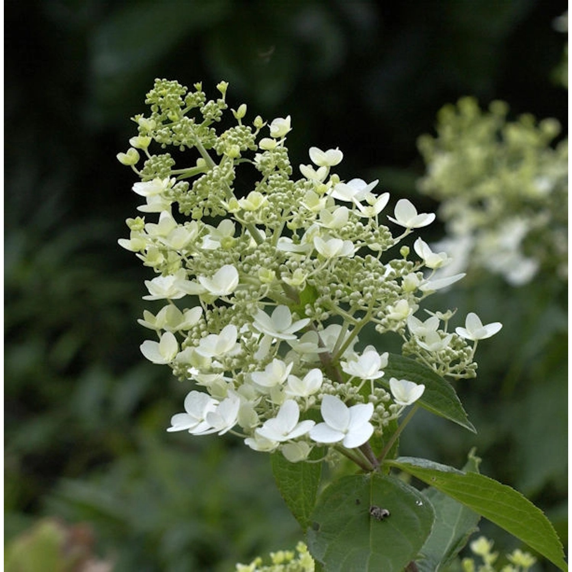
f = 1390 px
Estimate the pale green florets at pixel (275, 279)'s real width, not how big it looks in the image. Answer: 130 mm
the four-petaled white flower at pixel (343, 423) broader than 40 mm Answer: no
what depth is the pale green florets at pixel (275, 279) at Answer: 599 mm
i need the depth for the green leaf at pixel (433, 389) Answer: 606 mm
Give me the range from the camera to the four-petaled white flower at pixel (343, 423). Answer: 568 mm
